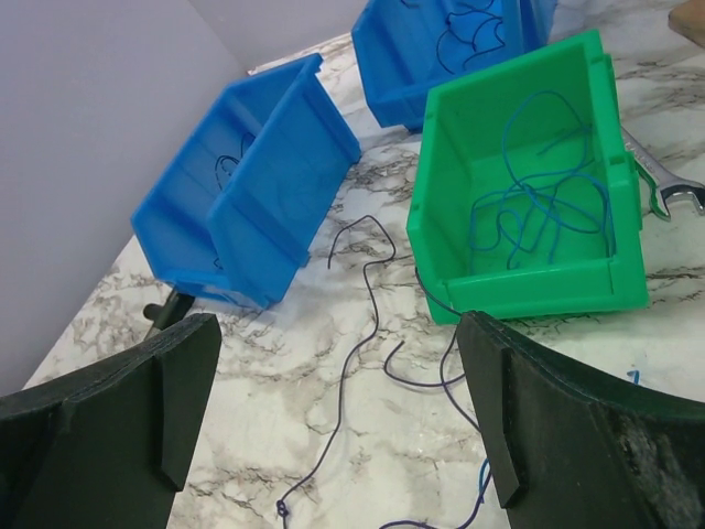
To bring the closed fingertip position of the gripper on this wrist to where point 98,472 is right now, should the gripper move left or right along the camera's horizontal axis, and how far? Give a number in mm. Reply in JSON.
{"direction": "left", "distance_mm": 42}

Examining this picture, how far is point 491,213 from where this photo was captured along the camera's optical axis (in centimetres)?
33.9

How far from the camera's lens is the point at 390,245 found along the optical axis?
1.256ft

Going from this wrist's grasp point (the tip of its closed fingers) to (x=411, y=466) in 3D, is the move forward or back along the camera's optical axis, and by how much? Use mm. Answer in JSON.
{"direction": "forward", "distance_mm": 118}

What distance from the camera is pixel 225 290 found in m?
0.380

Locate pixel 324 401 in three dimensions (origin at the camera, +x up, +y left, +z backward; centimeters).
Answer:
(-10.2, 2.4, -32.8)

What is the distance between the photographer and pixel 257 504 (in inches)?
12.16

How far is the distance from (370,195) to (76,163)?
0.532 m

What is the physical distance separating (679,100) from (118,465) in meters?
0.395

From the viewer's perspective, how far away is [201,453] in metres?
0.364

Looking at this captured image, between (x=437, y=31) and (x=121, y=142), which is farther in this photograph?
(x=121, y=142)

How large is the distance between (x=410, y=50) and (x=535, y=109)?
0.656 feet

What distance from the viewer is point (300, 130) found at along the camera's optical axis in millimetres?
412

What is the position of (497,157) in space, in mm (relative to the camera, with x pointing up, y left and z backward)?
(94, -121, -368)

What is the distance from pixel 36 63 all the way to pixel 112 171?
0.179 m

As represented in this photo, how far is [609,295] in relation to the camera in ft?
0.748

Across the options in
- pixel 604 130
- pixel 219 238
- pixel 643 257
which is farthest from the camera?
pixel 219 238

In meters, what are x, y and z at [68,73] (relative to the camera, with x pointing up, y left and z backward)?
(0.303, 0.449, -0.669)

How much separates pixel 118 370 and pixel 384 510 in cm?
22.1

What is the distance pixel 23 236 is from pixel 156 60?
376mm

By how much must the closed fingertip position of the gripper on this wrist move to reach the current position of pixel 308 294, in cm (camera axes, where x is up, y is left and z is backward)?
(-0.6, 3.7, -25.4)

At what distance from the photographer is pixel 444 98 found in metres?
0.333

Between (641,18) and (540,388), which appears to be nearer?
(540,388)

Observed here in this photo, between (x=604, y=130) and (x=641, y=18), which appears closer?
(x=604, y=130)

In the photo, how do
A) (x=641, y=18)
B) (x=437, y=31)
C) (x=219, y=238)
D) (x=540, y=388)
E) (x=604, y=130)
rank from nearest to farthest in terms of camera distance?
(x=540, y=388) < (x=604, y=130) < (x=219, y=238) < (x=641, y=18) < (x=437, y=31)

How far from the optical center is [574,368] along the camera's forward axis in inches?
3.63

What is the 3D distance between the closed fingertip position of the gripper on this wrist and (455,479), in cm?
15.8
